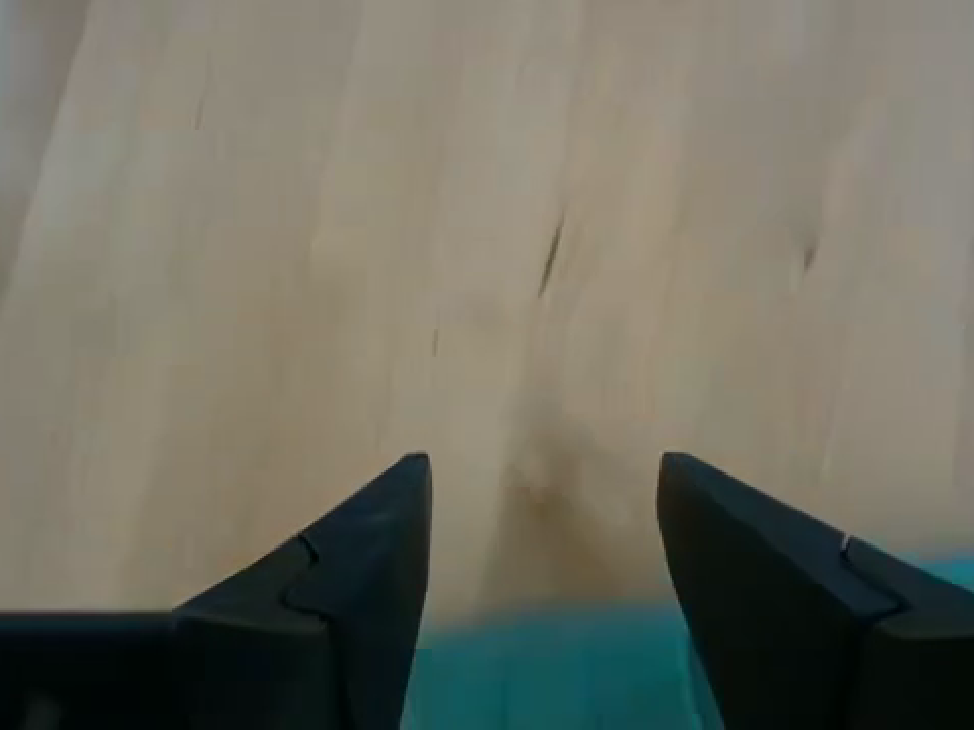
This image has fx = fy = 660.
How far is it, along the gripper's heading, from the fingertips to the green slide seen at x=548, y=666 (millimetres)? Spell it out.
seventy-two millimetres

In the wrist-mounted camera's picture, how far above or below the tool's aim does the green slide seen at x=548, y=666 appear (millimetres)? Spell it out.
one hundred nine millimetres down

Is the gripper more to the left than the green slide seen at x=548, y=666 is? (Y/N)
Y

